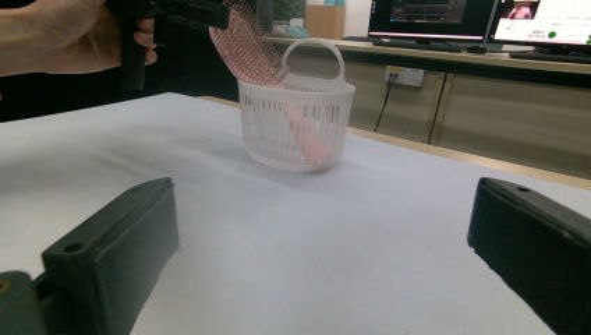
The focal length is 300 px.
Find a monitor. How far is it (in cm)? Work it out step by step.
Position in the image: (427, 21)
Endpoints: (370, 21), (488, 21)
Size in the image = 488 - 370 = 118 px
Real size ≈ 59.0 cm
Distance from the camera = focal length × real size / size in the image = 300 × 59.0 / 118 = 150.0 cm
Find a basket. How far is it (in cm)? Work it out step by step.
Position in the image: (296, 113)
Endpoints: (241, 105), (350, 105)
Size in the image = 350 - 241 = 109 px
Real size ≈ 12.3 cm
Distance from the camera = focal length × real size / size in the image = 300 × 12.3 / 109 = 33.9 cm
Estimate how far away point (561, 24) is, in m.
1.300
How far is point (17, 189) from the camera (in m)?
0.296
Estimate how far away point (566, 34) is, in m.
1.300
